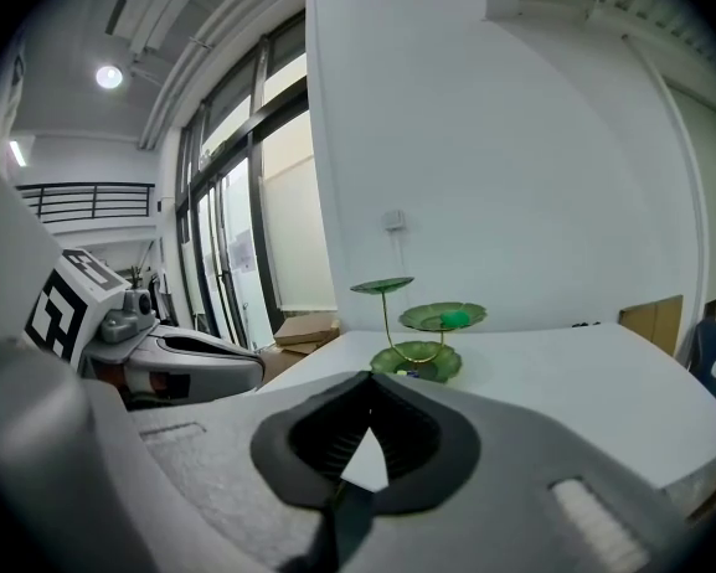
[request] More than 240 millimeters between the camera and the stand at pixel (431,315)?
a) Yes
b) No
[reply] a
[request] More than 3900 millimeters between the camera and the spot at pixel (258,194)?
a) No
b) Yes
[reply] a
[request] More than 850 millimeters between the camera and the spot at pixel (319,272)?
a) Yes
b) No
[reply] a
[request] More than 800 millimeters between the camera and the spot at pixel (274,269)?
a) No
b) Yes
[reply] b
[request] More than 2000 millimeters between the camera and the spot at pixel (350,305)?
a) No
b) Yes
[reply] a
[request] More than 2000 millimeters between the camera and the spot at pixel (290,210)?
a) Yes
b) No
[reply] b
